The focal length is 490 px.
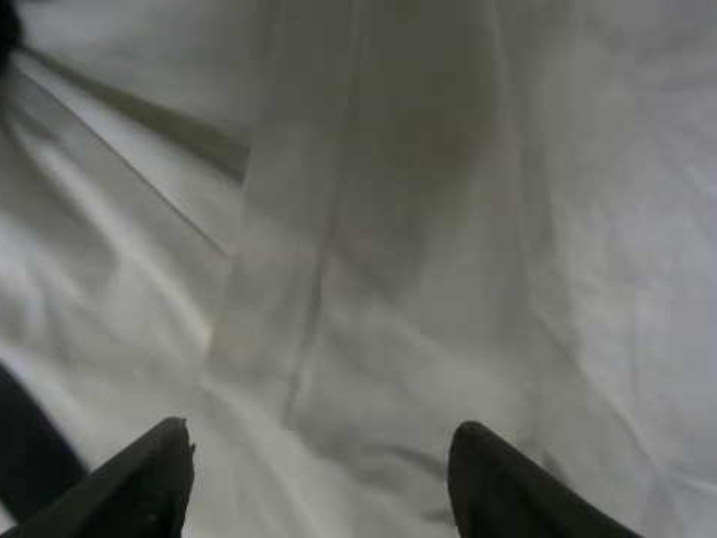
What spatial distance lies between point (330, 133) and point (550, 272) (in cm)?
7.6

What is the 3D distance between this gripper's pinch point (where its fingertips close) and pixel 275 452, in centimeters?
5.1

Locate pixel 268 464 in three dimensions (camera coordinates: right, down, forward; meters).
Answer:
(-0.026, 0.056, 0.139)

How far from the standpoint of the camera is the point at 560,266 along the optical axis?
0.486 feet

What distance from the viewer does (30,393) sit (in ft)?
0.420

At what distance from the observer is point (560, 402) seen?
0.491ft

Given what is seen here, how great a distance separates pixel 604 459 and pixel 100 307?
0.509ft

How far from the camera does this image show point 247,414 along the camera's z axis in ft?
0.450

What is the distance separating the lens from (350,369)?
0.462 feet

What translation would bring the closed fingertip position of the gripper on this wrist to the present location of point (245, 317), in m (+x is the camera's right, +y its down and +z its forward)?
(-0.024, -0.021, 0.042)

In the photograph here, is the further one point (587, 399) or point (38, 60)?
point (587, 399)

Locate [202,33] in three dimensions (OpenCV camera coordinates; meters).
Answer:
(-0.043, -0.065, 0.130)

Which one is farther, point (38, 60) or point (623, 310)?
point (623, 310)

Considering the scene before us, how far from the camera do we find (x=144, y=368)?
133 millimetres

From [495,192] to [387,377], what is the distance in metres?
0.062

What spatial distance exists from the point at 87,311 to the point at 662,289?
0.169m

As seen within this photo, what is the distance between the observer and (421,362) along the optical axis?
14.4cm

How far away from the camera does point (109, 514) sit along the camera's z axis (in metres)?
0.059

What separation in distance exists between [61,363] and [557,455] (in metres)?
0.147

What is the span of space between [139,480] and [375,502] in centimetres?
9.2

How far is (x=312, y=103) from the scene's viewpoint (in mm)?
136

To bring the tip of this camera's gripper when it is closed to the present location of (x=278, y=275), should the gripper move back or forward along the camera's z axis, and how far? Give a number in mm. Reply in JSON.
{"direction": "forward", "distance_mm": 42}

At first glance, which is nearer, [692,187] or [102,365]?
[102,365]

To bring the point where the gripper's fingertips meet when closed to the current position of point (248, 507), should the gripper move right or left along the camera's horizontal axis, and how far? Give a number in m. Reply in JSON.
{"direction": "left", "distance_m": 0.024}

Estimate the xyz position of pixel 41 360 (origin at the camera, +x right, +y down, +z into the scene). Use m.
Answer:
(-0.089, 0.026, 0.129)
